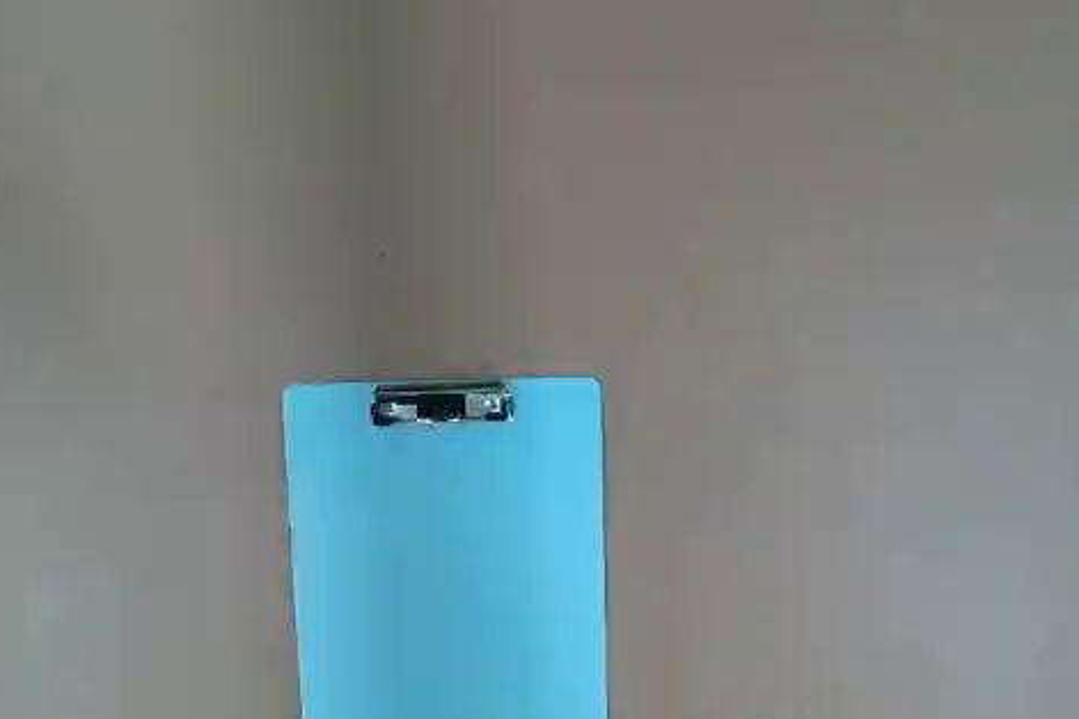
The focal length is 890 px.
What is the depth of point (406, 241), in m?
0.610
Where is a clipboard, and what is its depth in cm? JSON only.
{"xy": [445, 500], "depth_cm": 62.8}
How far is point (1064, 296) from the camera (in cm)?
60.9
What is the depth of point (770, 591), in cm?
63.3
